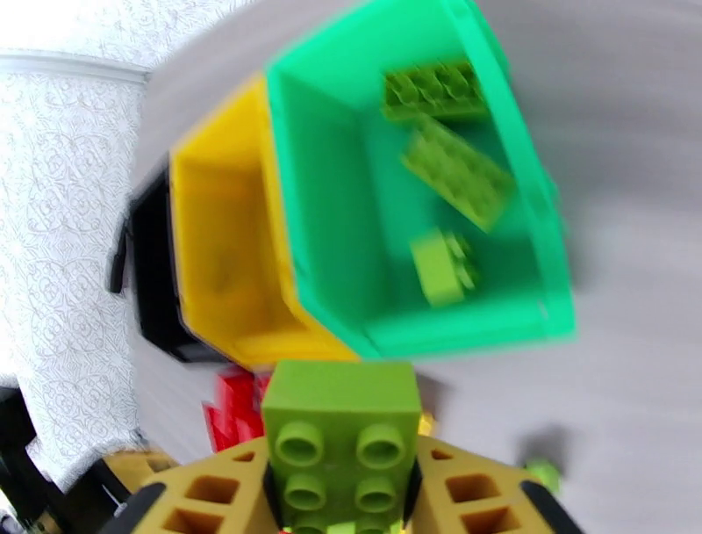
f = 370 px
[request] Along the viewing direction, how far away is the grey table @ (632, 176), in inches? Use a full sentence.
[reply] The grey table @ (632, 176) appears at a camera distance of 5.6 in.
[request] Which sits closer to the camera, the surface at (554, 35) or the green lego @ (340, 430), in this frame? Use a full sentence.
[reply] Of the surface at (554, 35) and the green lego @ (340, 430), the shallower in depth is the green lego @ (340, 430).
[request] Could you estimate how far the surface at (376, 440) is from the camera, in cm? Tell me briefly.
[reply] The depth of the surface at (376, 440) is 6.4 cm.
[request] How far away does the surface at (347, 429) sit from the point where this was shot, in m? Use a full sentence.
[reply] In this image, the depth of the surface at (347, 429) is roughly 0.067 m.
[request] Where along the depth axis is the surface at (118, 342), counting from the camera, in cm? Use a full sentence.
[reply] Measured from the camera, the surface at (118, 342) is 61.5 cm away.
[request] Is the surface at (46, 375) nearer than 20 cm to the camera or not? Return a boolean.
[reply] false
